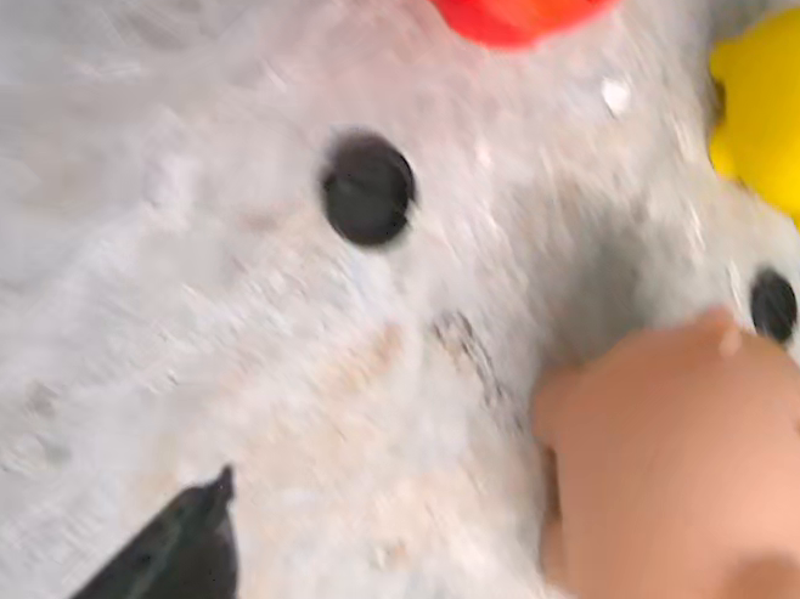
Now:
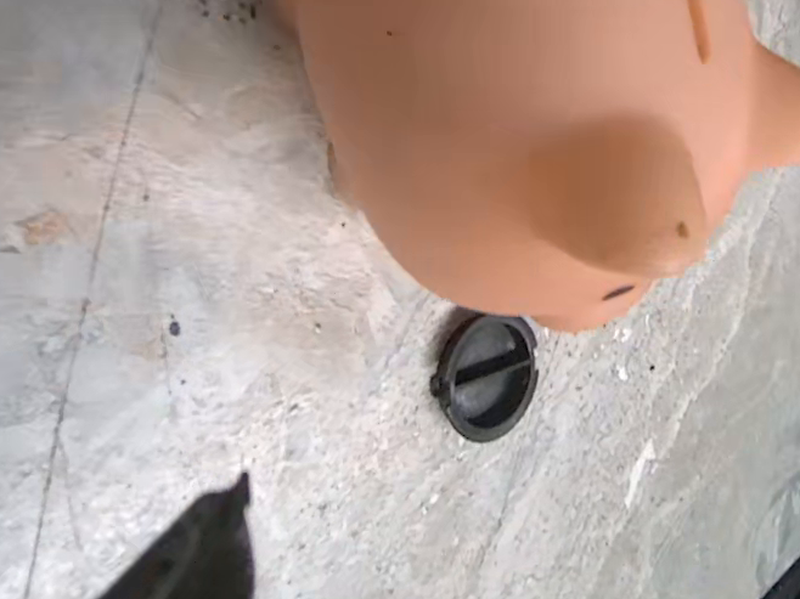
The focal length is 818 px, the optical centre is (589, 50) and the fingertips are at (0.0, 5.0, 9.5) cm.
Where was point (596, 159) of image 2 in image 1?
[763, 580]
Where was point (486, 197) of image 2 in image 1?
[692, 594]
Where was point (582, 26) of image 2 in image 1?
[758, 491]
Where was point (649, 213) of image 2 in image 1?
out of view
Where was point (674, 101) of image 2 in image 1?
out of view
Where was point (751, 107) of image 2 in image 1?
out of view
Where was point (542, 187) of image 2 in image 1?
[729, 594]
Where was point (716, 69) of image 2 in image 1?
out of view
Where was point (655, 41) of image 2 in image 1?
[798, 509]
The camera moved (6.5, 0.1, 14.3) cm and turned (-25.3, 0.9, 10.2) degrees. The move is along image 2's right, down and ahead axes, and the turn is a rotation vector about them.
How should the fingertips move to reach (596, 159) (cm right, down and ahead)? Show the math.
Same point in image 1: (763, 580)
Lens distortion: small
Corrected for the turn = (763, 580) rotated by (25.3, -0.9, -10.2) degrees = (773, 130)
Disparity in x = 773 − 596 = 177 px
Pixels from centre = 773 − 589 = 184 px
Depth = (focal length × move right − pixels from centre × move ahead) / disparity = (818 × 6.5 − 184 × 14.3) / 177 = (5317 − 2631.2) / 177 = 2685.8 / 177 = 15.2 cm
Right of the camera = (x − centre x) × depth / focal length = (596 − 589) × 15.2 / 818 = 0.1 cm
Down from the camera = (y − centre y) × depth / focal length = (159 − 50) × 15.2 / 818 = 2.0 cm
Offset = (right, down, depth) − fingertips = (0.1, 2.0, 15.2) − (0.0, 5.0, 9.5) = (0.1, -3.0, 5.7) cm
Between the fingers? no
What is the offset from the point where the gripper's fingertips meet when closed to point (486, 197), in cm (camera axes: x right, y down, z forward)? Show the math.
Same point in image 1: (692, 594)
Lens distortion: small
Corrected for the turn = (692, 594) rotated by (25.3, -0.9, -10.2) degrees = (715, 150)
Disparity in x = 715 − 486 = 229 px
Pixels from centre = 715 − 589 = 126 px
Depth = (focal length × move right − pixels from centre × move ahead) / disparity = (818 × 6.5 − 126 × 14.3) / 229 = (5317 − 1801.8) / 229 = 3515.2 / 229 = 15.4 cm
Right of the camera ≈ -1.9 cm
Down from the camera ≈ 2.6 cm
Offset = (right, down, depth) − fingertips = (-1.9, 2.6, 15.4) − (0.0, 5.0, 9.5) = (-1.9, -2.4, 5.9) cm
Between the fingers? no
